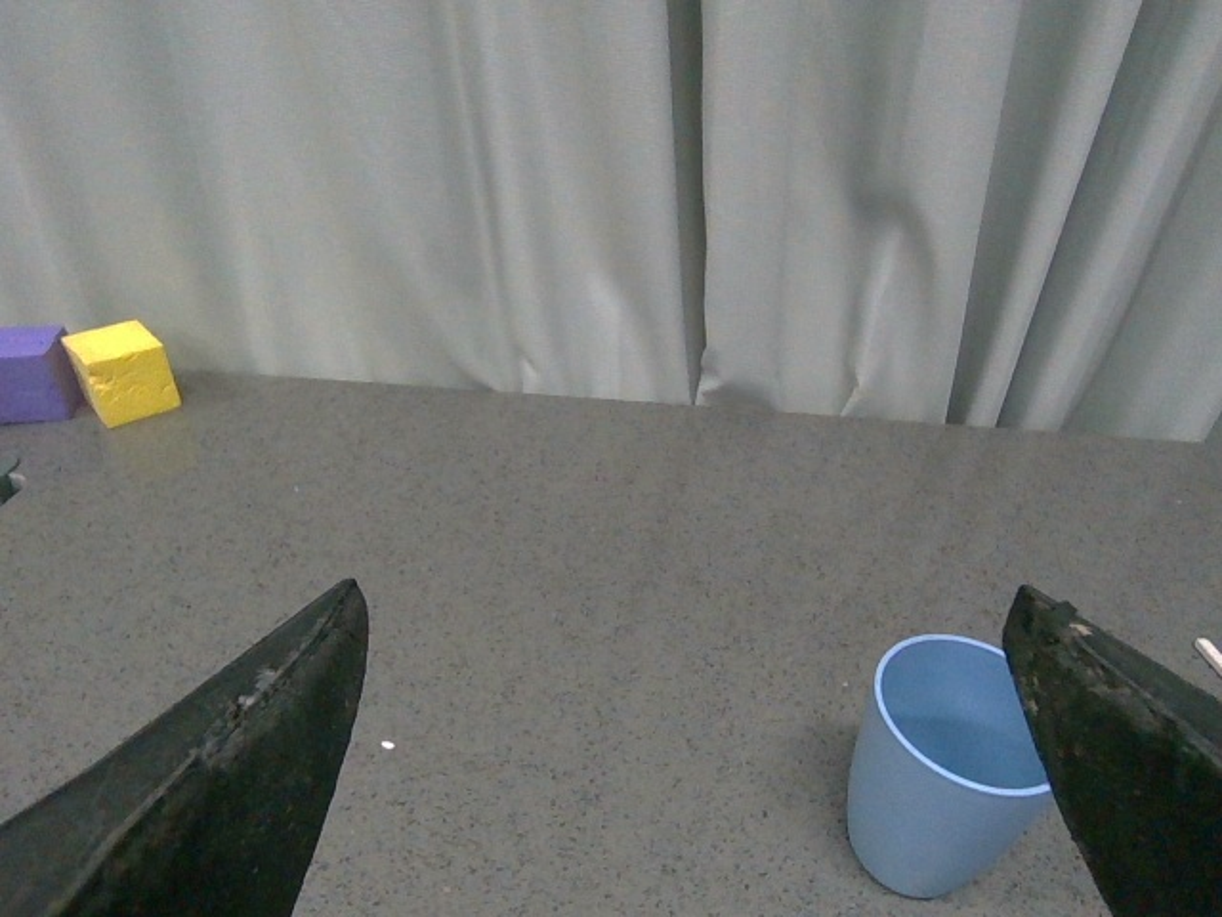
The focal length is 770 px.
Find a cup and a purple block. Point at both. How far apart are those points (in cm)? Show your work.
Cup: pixel (946, 791), depth ~ 27.7 cm
Purple block: pixel (33, 373), depth ~ 60.5 cm
Offset across the image ~ 61.6 cm
Depth offset = 60.5 - 27.7 = 32.8 cm
Distance = sqrt(offset across the image**2 + depth offset**2) = sqrt(61.6**2 + 32.8**2) = 69.8 cm
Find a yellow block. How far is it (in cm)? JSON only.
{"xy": [125, 373], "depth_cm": 61.6}
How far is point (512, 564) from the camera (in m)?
0.510
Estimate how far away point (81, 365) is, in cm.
60.5
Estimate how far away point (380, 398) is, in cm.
70.3
